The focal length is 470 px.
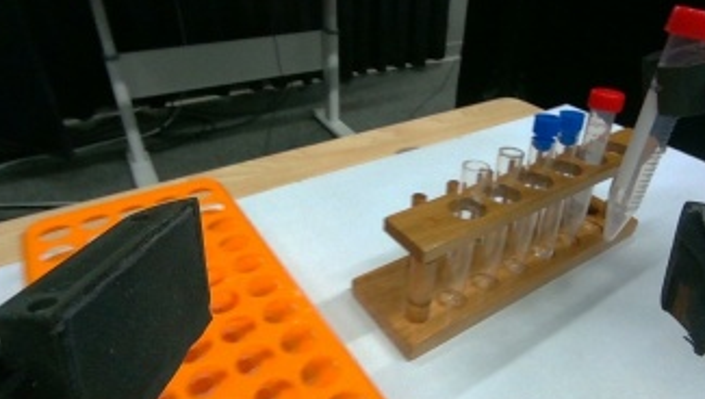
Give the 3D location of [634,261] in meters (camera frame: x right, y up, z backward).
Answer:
(0.222, -0.049, -0.353)

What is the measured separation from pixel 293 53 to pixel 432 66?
1.159 m

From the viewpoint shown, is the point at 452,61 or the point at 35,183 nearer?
the point at 35,183

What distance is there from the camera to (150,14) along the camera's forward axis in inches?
69.64

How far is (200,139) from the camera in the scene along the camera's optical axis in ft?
6.191

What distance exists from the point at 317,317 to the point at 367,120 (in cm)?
186.2

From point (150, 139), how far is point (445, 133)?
5.171 feet

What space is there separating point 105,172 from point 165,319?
183.2 cm

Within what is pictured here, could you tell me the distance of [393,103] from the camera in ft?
7.287

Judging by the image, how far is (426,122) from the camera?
2.031ft

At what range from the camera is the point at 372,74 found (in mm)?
2555

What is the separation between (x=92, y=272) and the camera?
0.065 m

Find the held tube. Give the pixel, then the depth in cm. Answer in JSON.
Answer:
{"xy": [641, 157], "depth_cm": 21.8}

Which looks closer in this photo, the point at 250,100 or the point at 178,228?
the point at 178,228

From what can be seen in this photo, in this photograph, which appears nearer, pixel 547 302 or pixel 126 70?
pixel 547 302

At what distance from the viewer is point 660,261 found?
13.88 inches

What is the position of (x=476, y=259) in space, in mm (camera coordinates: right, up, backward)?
(82, -39, -305)

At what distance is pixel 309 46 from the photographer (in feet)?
5.933
